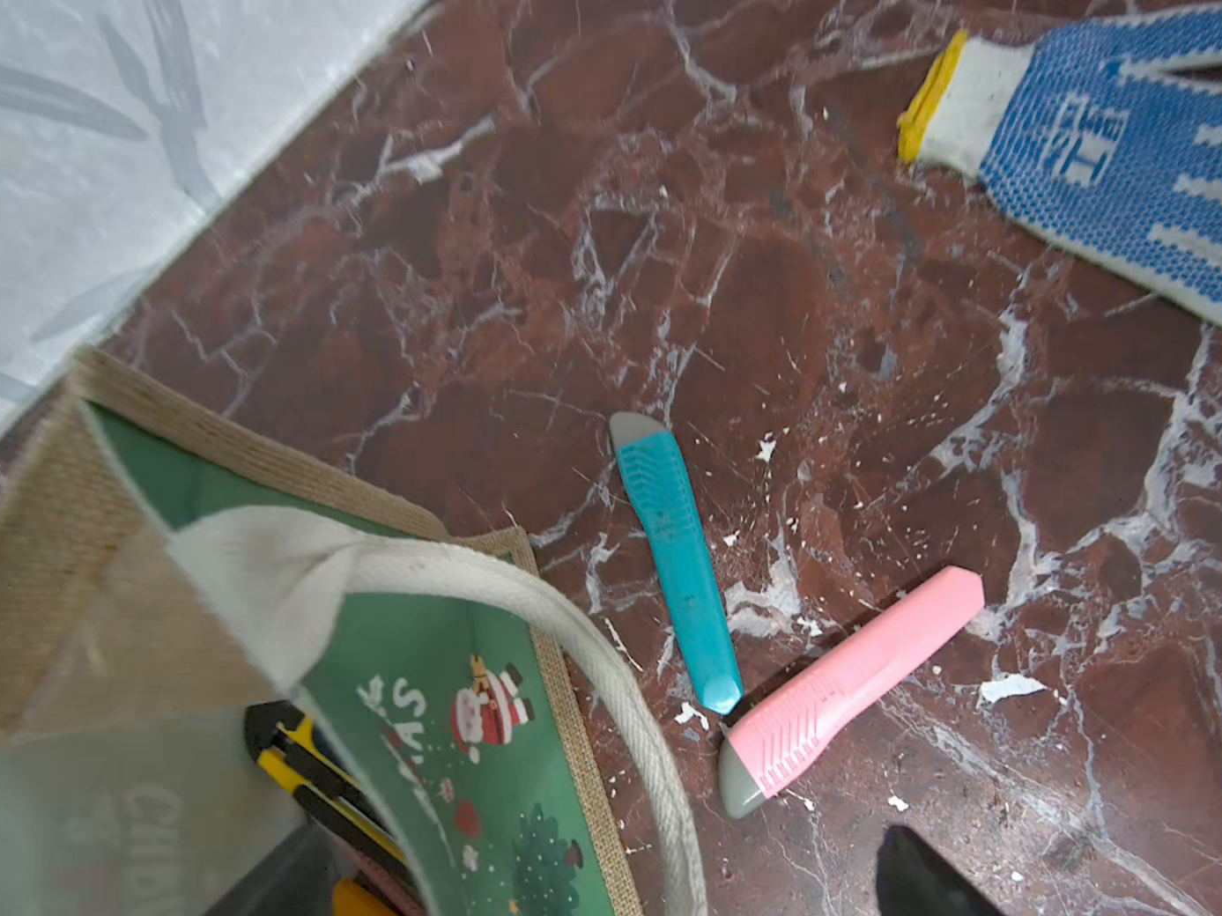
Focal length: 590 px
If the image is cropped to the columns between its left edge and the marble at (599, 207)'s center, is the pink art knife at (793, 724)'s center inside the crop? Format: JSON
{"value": "no"}
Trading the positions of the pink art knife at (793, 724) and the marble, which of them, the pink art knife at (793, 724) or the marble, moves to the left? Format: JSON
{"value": "the pink art knife"}
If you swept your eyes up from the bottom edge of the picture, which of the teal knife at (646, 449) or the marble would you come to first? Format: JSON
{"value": "the teal knife"}
